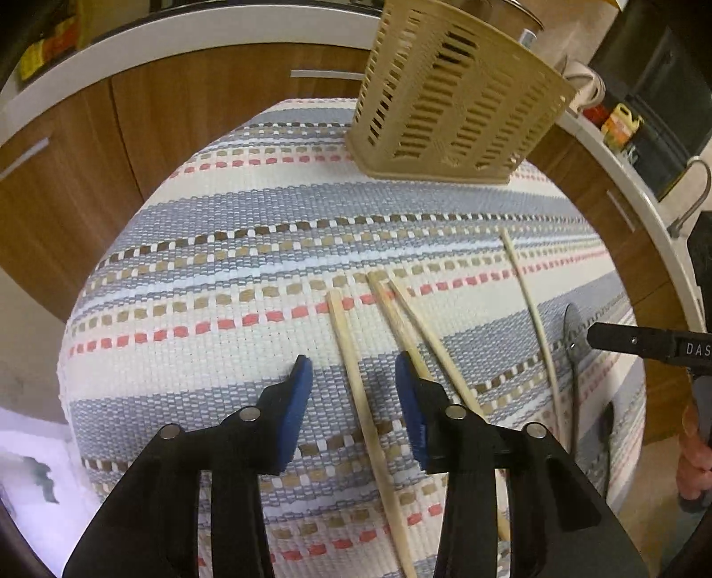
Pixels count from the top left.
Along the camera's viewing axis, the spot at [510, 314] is 171 millimetres out.
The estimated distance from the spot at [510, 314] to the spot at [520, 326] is 12 millimetres.
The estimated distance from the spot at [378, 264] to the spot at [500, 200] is 165 millimetres.
